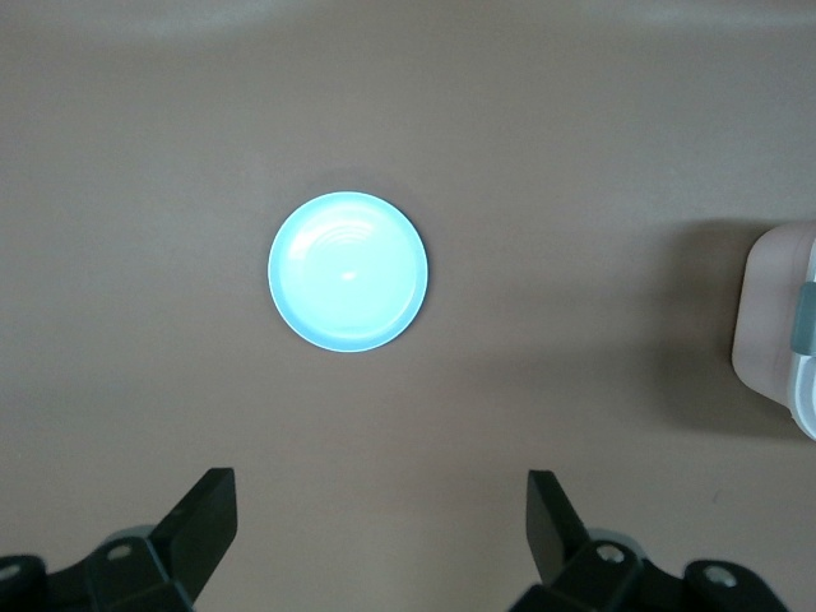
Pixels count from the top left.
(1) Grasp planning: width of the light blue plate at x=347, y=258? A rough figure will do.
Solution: roughly 187 mm
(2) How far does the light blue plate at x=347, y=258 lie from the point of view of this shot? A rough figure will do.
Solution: roughly 582 mm
